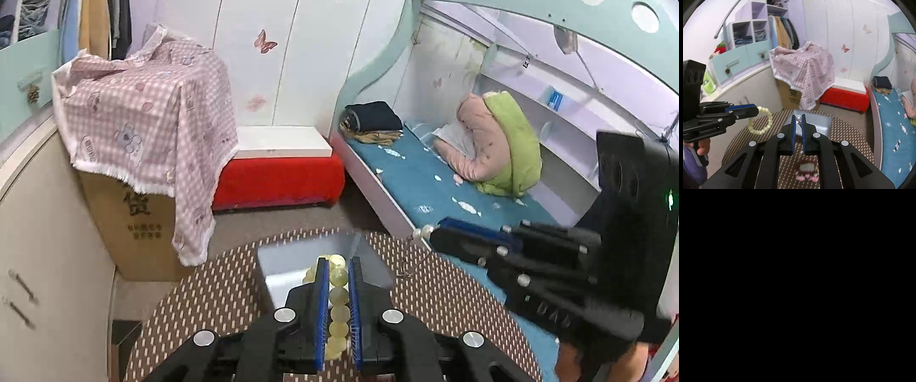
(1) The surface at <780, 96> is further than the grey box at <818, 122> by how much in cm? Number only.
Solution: 94.7
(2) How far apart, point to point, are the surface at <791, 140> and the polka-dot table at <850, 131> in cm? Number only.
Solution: 31.4
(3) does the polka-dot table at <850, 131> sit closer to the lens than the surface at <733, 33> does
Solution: yes
